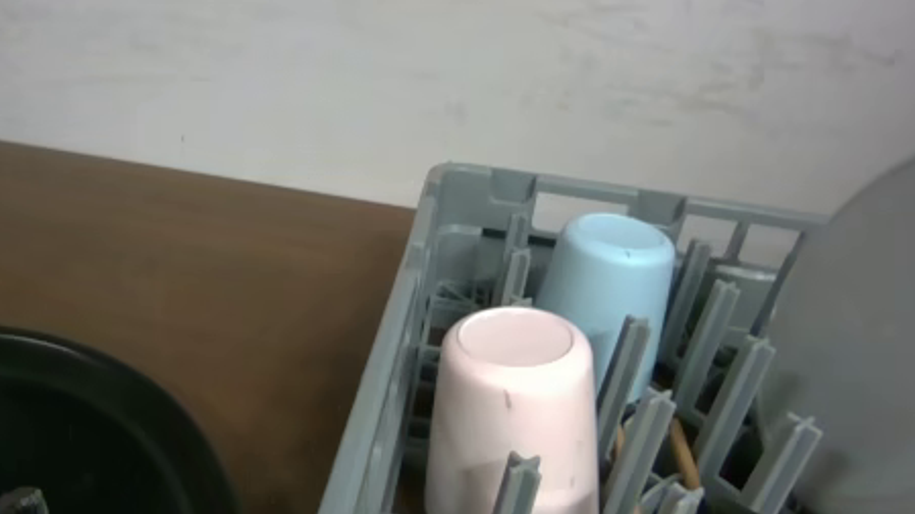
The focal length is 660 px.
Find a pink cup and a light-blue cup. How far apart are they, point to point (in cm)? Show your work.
Pink cup: at (516, 378), depth ≈ 23.7 cm
Light-blue cup: at (606, 284), depth ≈ 32.8 cm
Difference across the image ≈ 7.3 cm
Depth difference = 32.8 - 23.7 = 9.1 cm
Distance = sqrt(difference across the image^2 + depth difference^2) = sqrt(7.3^2 + 9.1^2) = 11.7 cm
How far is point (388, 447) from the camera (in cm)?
25.3
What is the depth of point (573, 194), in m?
0.44
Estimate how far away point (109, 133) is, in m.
0.67
